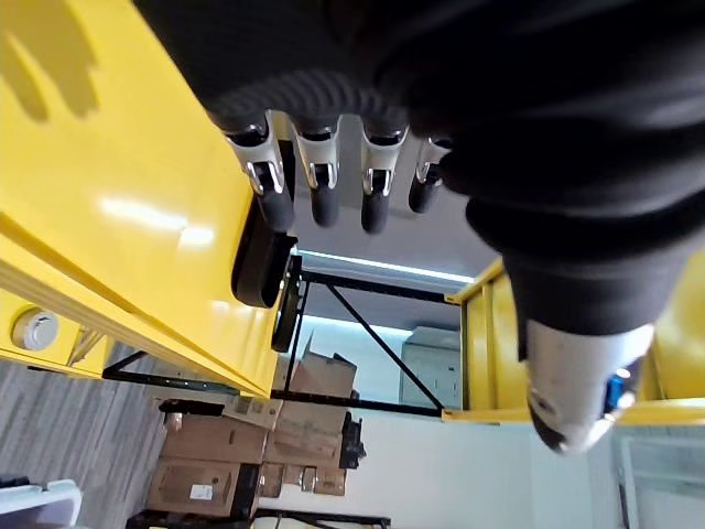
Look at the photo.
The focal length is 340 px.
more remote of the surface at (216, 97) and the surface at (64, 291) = the surface at (64, 291)
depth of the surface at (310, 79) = 7.4cm
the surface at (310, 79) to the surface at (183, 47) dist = 2.5cm
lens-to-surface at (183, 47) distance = 6.8cm
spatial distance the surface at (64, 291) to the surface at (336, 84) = 17.3cm
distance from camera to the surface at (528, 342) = 9.1cm
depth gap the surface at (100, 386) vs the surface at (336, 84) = 122.9cm
